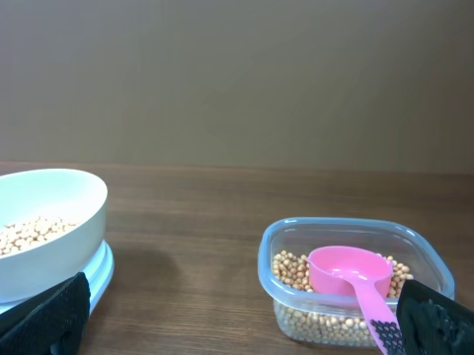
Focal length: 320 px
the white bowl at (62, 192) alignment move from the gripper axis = 8.6 in left, 4.1 in down
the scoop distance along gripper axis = 7.2 in
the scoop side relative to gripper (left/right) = right
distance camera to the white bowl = 14.9 in
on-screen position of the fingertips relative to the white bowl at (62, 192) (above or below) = below
